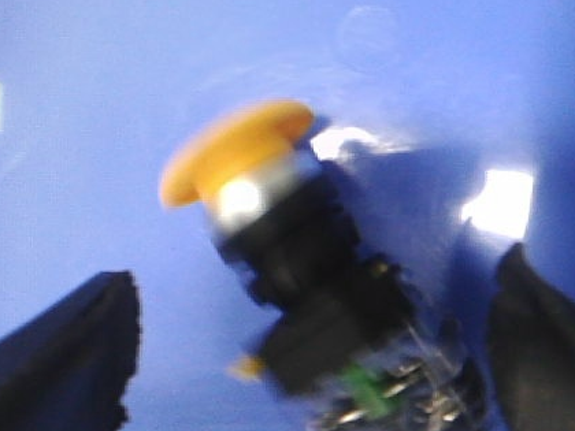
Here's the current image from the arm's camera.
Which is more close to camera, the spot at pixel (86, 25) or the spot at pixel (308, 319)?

spot at pixel (308, 319)

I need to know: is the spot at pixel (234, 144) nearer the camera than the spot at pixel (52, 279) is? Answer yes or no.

Yes.

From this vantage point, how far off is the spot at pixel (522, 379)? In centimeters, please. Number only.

10.6

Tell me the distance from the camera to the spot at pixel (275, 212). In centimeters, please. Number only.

13.5

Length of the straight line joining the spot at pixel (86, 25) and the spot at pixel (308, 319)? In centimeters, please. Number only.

9.9

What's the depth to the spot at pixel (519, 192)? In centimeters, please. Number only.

15.2

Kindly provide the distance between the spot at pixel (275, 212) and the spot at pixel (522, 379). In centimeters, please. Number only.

5.5

